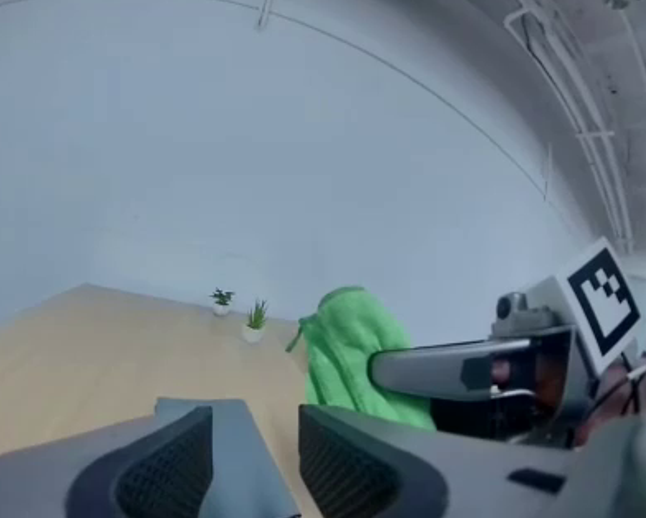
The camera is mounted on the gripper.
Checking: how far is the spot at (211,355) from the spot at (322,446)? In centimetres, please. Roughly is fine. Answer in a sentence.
Taking depth into account, the spot at (211,355) and the spot at (322,446) are 52 cm apart.
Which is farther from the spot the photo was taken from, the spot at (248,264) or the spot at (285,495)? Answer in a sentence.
Depth comparison of the spot at (248,264) and the spot at (285,495): the farther is the spot at (248,264).
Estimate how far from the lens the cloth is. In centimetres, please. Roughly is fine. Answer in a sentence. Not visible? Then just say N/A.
The depth of the cloth is 17 cm.
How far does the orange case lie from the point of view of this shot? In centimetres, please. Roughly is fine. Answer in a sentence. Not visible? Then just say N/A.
N/A
